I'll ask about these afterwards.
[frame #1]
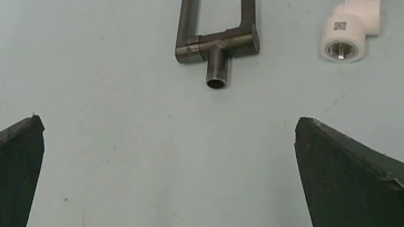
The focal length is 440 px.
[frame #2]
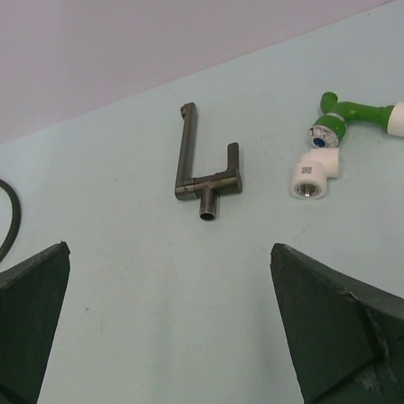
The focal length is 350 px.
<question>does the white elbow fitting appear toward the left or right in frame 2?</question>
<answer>right</answer>
